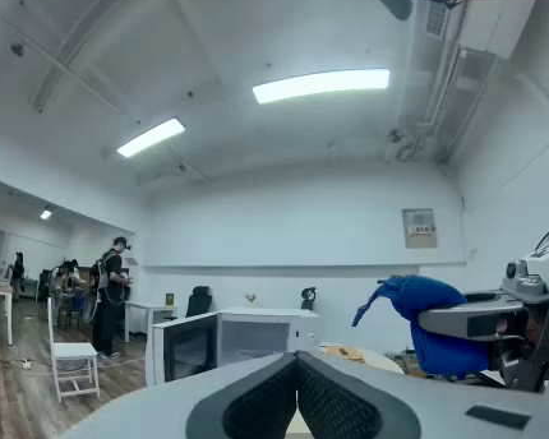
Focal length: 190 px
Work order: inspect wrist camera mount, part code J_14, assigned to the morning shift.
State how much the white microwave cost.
The photo can't show its price.
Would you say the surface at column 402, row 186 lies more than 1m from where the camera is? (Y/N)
Y
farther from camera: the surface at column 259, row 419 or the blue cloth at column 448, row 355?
blue cloth at column 448, row 355
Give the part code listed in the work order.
J_14
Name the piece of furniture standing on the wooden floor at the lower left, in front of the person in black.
A white chair
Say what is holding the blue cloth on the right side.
A robot gripper
